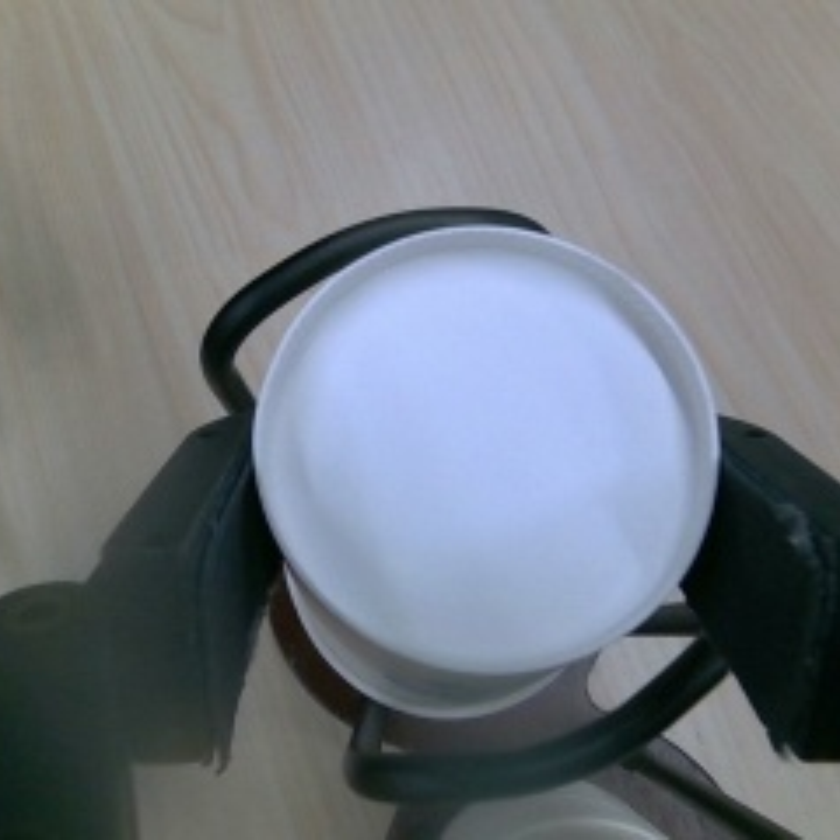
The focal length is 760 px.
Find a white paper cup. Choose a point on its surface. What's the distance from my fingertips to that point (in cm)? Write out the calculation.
Where the fingertips would meet: at (467, 477), depth ≈ 11.2 cm
White paper cup: at (488, 428), depth ≈ 8.5 cm
Ahead = object depth - fingertip depth = 8.5 - 11.2 = -2.7 cm
Right of the fingertips ≈ 0.0 cm
Down from the fingertips ≈ -0.7 cm
Total distance = √(ahead² + right² + down²) = √((-2.7)² + 0.0² + (-0.7)²) = 2.8 cm
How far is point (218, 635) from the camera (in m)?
0.074
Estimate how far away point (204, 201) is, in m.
0.278
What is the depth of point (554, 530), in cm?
8.2
